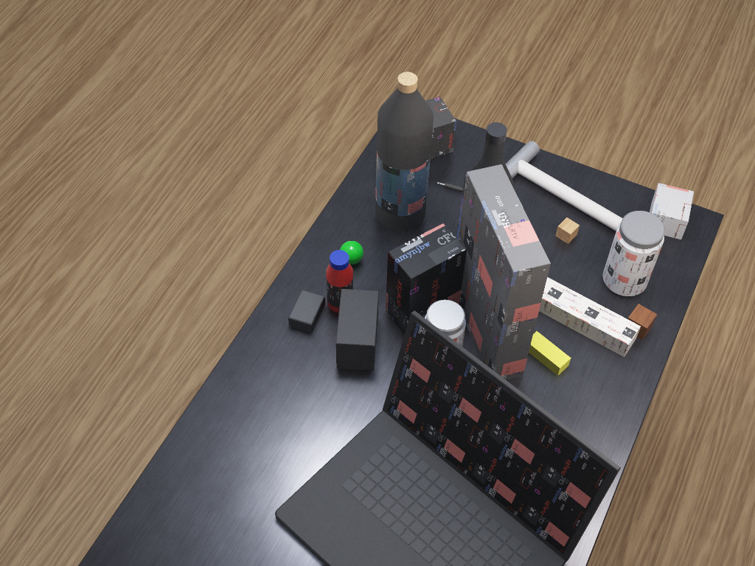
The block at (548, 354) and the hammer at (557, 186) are 1.1 feet apart.
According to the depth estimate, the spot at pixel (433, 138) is 6.2 feet from the camera.
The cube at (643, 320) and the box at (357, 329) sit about 1.5 feet from each other.
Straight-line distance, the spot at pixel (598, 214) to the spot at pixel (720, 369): 2.8 feet.
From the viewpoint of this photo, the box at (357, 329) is 5.3 feet away.
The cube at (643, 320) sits 5.6 feet from the camera.
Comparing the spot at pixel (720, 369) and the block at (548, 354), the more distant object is the spot at pixel (720, 369).
